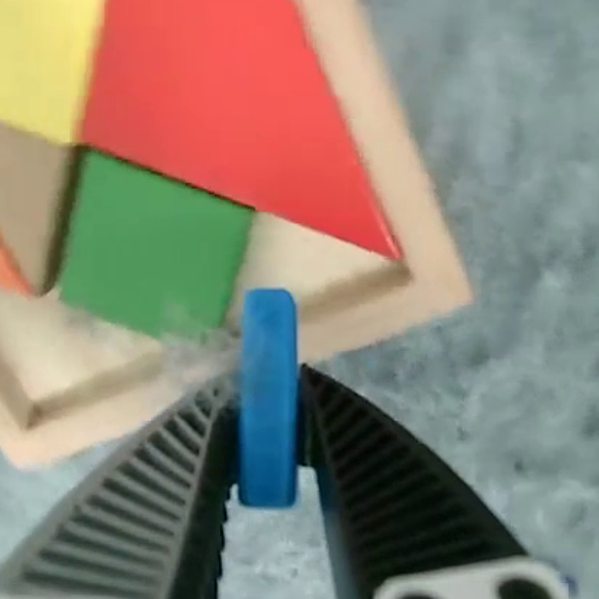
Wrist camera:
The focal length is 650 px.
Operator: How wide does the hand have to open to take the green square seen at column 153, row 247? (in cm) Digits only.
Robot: 3.7
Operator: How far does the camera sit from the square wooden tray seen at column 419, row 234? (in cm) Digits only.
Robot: 13.1
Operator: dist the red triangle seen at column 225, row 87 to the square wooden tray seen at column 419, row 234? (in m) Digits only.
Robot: 0.047
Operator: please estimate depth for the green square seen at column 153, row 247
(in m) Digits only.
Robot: 0.138
